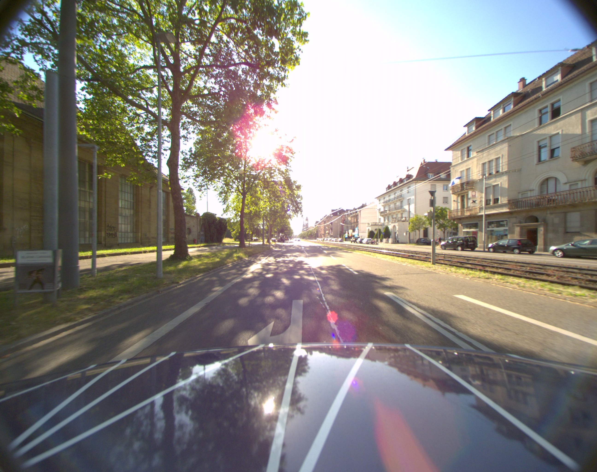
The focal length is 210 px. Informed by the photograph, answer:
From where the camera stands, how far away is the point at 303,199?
55495mm

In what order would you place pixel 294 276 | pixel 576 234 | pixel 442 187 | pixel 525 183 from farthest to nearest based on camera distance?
pixel 442 187, pixel 525 183, pixel 576 234, pixel 294 276

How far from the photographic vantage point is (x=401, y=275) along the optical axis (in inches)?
333

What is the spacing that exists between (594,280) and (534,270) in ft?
6.87

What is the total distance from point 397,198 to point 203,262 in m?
60.7

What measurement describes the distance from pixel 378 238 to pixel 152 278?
51.5 metres

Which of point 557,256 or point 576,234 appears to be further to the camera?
point 576,234

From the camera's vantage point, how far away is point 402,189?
59.4 meters

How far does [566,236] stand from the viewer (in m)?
19.2

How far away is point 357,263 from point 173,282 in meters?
9.26

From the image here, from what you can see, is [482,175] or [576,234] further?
[482,175]

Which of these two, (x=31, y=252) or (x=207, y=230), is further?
(x=207, y=230)

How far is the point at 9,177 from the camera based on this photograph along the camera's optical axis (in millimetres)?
11419

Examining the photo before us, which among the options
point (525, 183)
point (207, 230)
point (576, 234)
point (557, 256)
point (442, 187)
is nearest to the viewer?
point (557, 256)

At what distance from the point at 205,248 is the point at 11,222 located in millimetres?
15447

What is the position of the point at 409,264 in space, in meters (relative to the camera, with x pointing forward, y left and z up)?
(10.77, -5.65, -1.35)

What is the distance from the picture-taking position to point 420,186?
2089 inches

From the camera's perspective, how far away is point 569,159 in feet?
62.2

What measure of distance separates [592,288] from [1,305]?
16.0m

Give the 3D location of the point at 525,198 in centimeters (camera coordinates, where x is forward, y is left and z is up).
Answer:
(2249, -2425, 428)

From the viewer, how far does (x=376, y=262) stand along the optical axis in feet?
41.3

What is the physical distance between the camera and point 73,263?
19.1 feet

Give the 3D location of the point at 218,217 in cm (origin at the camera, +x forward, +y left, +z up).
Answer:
(4289, 1658, 428)
